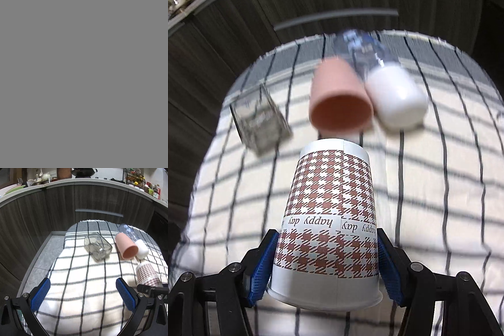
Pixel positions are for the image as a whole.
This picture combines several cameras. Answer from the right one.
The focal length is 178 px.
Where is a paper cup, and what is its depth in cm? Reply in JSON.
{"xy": [330, 218], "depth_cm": 8.5}
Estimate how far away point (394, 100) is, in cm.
16.4
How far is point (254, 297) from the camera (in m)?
0.064
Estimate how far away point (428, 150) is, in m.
0.192
